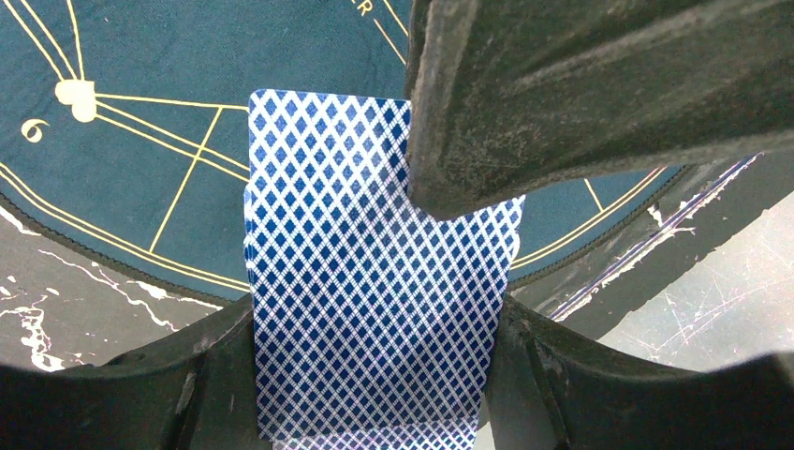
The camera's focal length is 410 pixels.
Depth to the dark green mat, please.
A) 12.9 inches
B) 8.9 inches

B)

